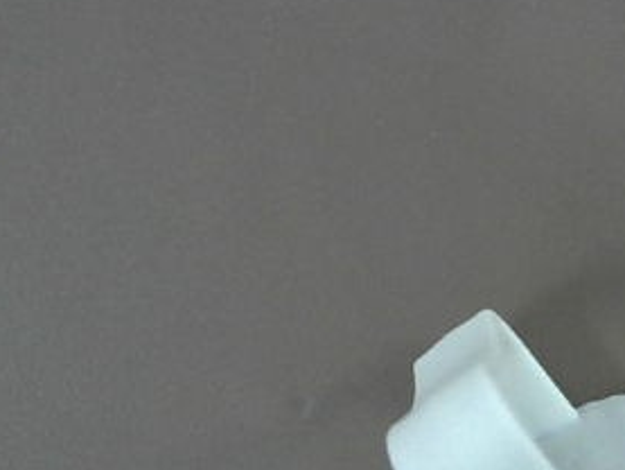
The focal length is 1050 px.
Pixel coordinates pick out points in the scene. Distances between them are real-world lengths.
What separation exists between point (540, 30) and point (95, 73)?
0.094 meters

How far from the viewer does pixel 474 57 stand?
0.702ft

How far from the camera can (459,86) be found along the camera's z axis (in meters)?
0.215

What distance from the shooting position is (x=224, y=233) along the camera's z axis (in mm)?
226

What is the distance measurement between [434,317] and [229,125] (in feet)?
0.193

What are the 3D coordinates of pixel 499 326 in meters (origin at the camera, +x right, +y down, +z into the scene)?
(0.037, 0.018, 0.208)

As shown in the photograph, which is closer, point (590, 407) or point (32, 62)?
point (590, 407)

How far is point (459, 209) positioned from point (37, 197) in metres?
0.090

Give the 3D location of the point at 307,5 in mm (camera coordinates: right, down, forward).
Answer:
(-1, -48, 219)

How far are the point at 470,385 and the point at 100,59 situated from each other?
121mm

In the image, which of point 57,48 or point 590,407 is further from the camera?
point 57,48

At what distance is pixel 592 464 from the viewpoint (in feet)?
0.553

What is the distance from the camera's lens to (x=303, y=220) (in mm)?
222

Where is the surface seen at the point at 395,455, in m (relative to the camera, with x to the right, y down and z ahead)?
(0.012, 0.030, 0.145)

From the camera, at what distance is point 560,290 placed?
0.702 feet

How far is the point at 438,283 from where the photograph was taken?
0.218 m

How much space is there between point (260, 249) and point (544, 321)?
0.062 meters

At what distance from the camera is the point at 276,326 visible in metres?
0.225

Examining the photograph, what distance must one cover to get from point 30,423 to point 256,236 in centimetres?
6.4

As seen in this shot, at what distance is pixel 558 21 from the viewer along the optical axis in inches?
8.28

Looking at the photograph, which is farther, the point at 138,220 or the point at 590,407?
the point at 138,220
